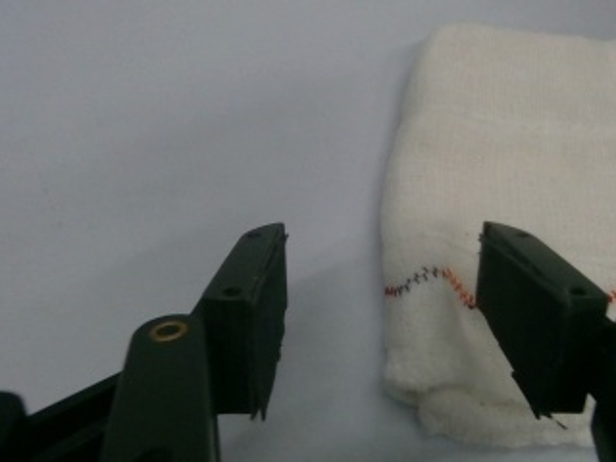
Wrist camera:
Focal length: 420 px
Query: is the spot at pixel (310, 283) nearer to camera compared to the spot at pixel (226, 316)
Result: no
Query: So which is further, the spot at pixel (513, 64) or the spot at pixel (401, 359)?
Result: the spot at pixel (513, 64)
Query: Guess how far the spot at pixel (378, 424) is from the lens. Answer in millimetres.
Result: 110mm
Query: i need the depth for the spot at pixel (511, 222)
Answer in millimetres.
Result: 123mm
